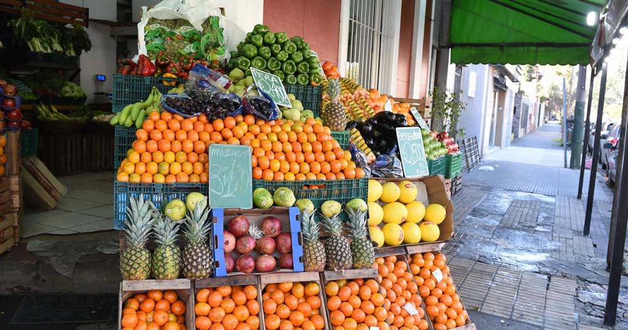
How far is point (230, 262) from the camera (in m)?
3.039
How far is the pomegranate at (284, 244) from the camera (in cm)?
320.1
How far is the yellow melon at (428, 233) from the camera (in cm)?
408.6
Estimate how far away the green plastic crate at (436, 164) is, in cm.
593.6
